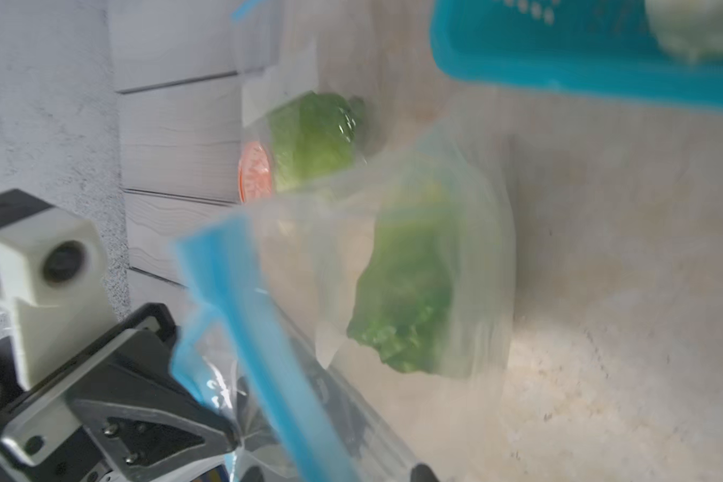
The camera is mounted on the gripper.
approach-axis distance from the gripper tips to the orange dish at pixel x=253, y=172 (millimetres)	423
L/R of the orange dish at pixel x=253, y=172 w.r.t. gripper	left
